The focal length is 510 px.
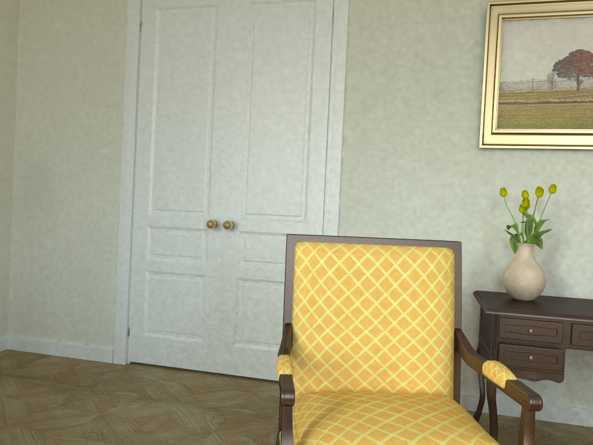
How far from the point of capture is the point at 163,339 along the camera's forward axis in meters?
3.71

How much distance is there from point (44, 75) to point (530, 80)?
3.45 meters

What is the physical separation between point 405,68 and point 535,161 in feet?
3.24

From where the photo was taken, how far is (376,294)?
1858 mm

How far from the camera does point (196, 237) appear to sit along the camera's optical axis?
3.64 metres

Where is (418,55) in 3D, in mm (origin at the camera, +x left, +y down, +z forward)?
(-773, -1051, 3243)

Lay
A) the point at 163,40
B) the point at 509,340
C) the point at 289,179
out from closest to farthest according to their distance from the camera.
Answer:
1. the point at 509,340
2. the point at 289,179
3. the point at 163,40

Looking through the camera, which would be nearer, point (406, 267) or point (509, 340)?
point (406, 267)

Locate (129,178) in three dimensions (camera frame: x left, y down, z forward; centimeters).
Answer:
(122, -32, 374)

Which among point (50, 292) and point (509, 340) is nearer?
point (509, 340)

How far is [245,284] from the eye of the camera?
356 cm

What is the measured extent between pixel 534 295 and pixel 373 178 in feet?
3.92

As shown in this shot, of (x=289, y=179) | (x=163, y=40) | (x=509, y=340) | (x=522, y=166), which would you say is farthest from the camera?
(x=163, y=40)

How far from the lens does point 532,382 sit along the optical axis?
3092 mm

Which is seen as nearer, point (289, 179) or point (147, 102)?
point (289, 179)

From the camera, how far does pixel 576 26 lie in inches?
118

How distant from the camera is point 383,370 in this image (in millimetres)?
1836

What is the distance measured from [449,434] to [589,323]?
1265 millimetres

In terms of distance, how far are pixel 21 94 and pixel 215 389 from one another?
2704 millimetres

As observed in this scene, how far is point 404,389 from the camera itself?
6.02ft

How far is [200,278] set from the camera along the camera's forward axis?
365 cm

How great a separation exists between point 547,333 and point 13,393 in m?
3.00

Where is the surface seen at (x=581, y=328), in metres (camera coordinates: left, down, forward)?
(-1.28, 0.47, 2.31)
